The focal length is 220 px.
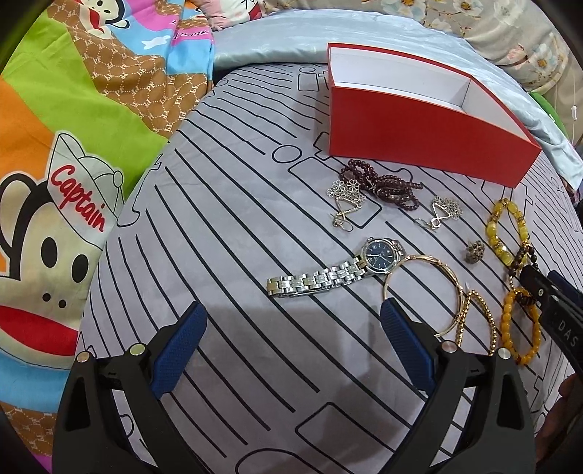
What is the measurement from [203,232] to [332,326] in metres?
0.109

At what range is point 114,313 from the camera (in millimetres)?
126

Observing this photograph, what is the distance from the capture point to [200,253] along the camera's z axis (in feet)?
0.482

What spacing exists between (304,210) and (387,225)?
6.1 centimetres

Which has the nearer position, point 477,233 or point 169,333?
point 169,333

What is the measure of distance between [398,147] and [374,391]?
0.178 m

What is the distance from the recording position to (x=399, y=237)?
0.473 ft

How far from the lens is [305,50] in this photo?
28.4cm

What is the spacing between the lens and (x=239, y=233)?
15.2 cm

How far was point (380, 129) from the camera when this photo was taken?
0.150 metres

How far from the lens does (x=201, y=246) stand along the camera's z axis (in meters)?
0.149

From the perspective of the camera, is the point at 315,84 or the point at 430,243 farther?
the point at 315,84

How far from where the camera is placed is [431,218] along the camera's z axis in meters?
0.150

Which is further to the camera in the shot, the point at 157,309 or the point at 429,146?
the point at 429,146

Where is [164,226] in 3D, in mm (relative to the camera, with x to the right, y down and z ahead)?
(-102, -8, 159)

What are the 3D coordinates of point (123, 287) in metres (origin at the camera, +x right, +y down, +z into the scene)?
(-0.131, 0.040, 0.136)

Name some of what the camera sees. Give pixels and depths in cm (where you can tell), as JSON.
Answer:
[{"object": "gold bangle", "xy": [423, 292]}, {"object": "open red box", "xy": [419, 135], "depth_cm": 14.5}, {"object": "silver watch", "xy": [339, 270], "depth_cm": 13.5}, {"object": "colourful cartoon quilt", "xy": [73, 146]}]

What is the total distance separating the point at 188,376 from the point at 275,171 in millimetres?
165
